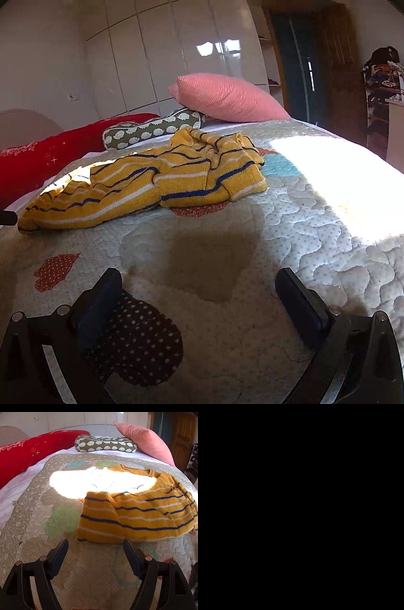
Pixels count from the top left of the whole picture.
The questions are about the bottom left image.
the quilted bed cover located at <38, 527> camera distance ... 18.1 cm.
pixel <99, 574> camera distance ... 12.9 cm.
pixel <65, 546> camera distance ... 9.9 cm.
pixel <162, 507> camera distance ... 17.6 cm.
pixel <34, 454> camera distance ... 37.7 cm.
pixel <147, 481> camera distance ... 25.8 cm.
